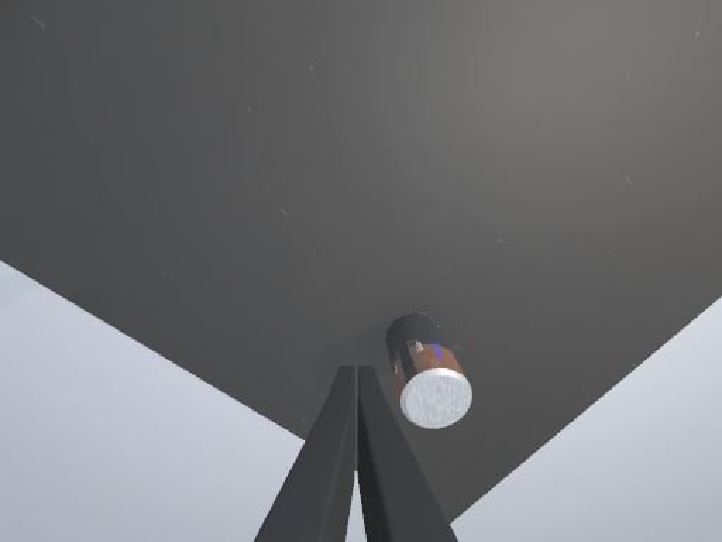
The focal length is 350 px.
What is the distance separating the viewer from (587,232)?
40.4 centimetres

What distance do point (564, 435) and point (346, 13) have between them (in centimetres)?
169.1

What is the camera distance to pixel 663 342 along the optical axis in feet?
1.502

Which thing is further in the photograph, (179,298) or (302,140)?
(179,298)

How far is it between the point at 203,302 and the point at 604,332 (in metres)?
0.492

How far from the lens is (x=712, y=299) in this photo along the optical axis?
44.1 cm

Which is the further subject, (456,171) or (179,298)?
(179,298)

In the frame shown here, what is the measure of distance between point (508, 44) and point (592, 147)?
0.139 metres

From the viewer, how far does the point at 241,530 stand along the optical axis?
60.48 inches

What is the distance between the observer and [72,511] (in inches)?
57.14

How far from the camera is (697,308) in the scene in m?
0.444

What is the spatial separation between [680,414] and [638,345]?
1.470 m

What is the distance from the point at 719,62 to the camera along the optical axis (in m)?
0.353

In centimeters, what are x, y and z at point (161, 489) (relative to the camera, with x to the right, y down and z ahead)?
(-81.0, 88.4, 143.8)

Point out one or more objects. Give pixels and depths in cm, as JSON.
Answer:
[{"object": "can", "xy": [426, 373], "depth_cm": 31.2}]

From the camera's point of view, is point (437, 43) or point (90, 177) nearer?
point (437, 43)

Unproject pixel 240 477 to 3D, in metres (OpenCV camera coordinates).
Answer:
(-0.491, 0.841, 1.441)

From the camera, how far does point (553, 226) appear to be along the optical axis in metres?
0.399
